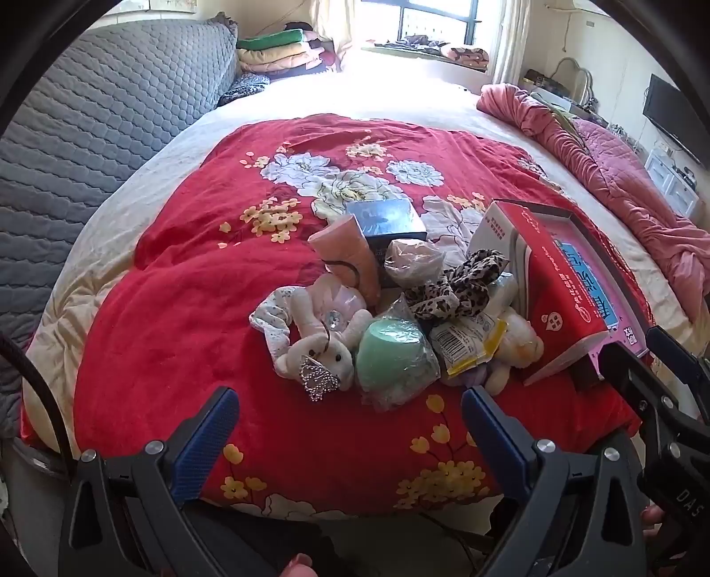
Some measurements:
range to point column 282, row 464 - 18.8 cm.
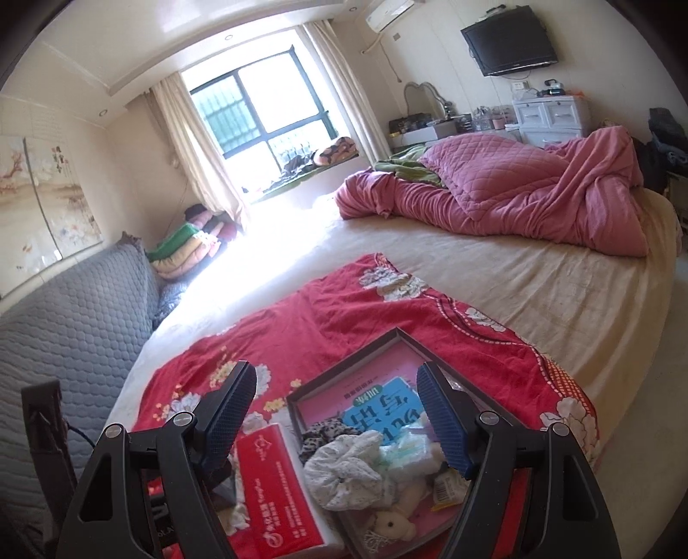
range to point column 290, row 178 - 293.2 cm.
